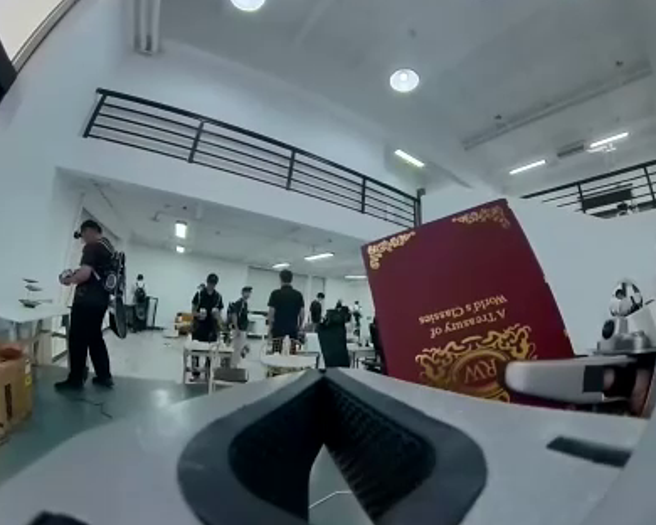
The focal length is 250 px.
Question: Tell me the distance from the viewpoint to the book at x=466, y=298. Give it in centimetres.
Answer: 21.2 centimetres.

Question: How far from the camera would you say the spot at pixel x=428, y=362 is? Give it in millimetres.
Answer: 215 millimetres.

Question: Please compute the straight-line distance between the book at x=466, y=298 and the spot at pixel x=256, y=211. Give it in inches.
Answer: 141.5 inches.

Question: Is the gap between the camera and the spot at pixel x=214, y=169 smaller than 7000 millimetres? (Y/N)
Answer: Y.

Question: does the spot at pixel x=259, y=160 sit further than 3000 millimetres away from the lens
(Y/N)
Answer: Y.

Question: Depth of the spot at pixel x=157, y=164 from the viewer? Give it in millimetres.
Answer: 2820 millimetres.

